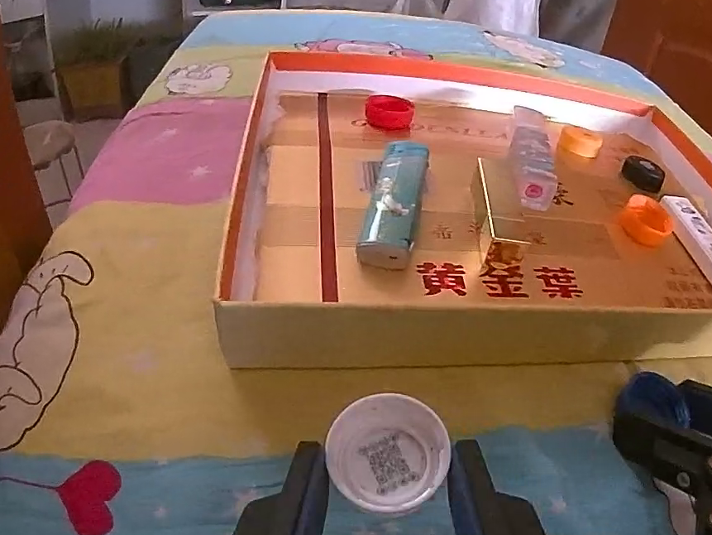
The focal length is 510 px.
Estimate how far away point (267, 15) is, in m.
0.468
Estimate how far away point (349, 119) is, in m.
0.294
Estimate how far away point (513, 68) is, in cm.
42.5
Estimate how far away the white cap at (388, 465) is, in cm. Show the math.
Physical size ≈ 3.0 cm
Endpoints: (384, 393), (392, 514)
Size in the image = √((392 − 384)² + (514 − 393)²) = 121 px
Distance = focal length × physical size ÷ size in the image = 510 × 3.0 ÷ 121 = 12.6 cm
